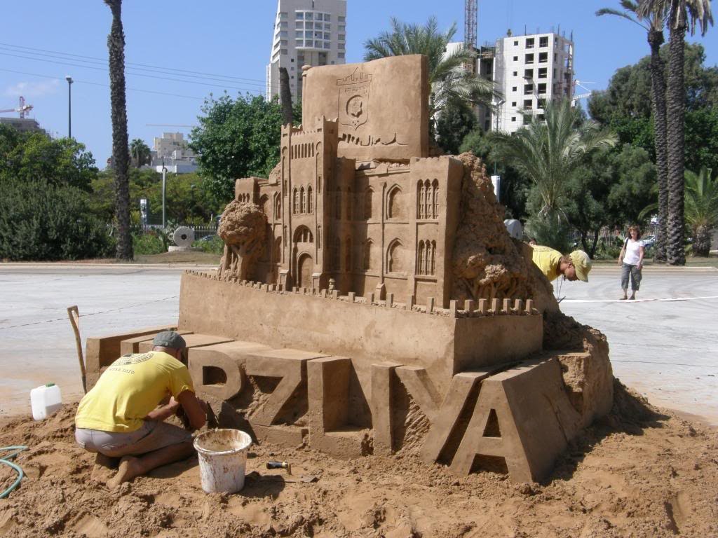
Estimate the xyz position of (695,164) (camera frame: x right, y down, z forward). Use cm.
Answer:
(1965, -607, 3825)

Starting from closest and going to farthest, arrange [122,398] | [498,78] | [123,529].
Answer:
[123,529] < [122,398] < [498,78]

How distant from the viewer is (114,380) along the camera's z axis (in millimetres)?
5152

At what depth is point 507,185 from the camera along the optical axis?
31953 mm

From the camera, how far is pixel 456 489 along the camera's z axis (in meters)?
4.81

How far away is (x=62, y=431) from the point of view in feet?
20.2

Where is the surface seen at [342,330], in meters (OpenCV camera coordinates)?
(-0.15, 0.56, 5.96)

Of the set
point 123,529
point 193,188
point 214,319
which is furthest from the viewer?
point 193,188

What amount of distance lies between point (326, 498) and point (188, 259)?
2357cm

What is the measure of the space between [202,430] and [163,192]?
37570 mm

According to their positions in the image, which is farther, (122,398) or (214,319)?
(214,319)

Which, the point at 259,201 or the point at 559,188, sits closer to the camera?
the point at 259,201

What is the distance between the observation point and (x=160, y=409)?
18.2 ft

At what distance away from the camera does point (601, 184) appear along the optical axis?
3067 cm

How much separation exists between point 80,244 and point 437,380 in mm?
26026

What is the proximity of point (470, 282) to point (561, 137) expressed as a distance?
66.2 ft

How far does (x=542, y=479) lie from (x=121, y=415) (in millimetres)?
3207

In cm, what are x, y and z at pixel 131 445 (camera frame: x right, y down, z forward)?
(-177, 137, 510)

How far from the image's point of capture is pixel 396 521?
434 cm

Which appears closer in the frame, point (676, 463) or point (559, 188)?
point (676, 463)

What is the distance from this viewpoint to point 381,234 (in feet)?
22.3

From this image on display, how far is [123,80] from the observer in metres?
23.4

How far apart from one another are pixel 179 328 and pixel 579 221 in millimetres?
26107
